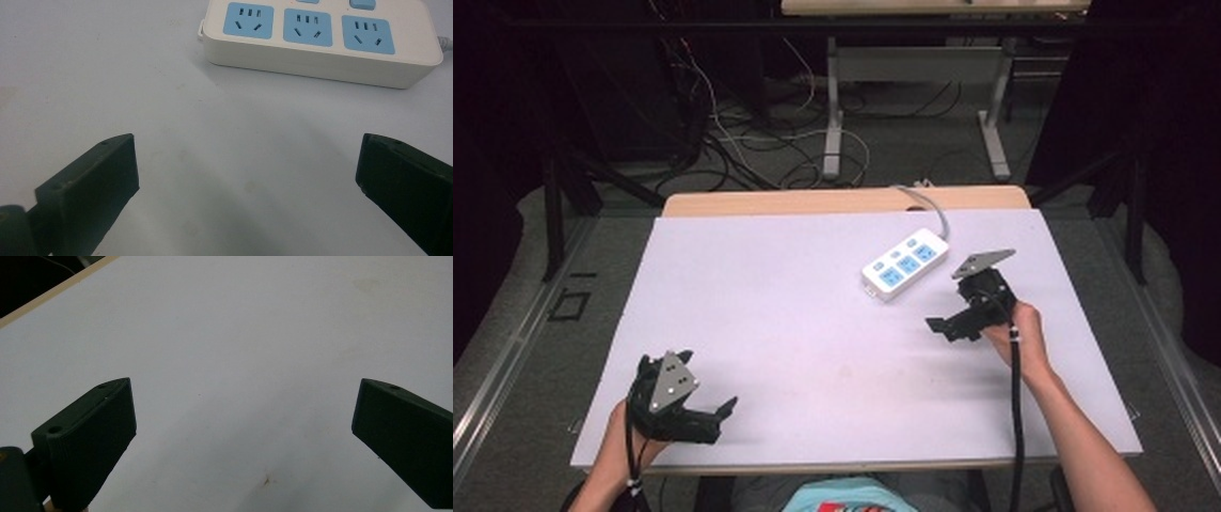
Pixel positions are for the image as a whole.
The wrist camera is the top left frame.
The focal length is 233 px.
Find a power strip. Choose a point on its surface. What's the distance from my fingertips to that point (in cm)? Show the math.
Where the fingertips would meet: at (244, 141), depth ≈ 11.2 cm
Power strip: at (320, 41), depth ≈ 15.9 cm
Ahead = object depth − fingertip depth = 15.9 − 11.2 = 4.7 cm
Right of the fingertips ≈ 5.6 cm
Down from the fingertips ≈ -6.6 cm
Distance = √(ahead² + right² + down²) = √(4.7² + 5.6² + (-6.6)²) = 9.8 cm
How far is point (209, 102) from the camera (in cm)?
17.1
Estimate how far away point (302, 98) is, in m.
0.174
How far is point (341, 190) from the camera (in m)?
0.145
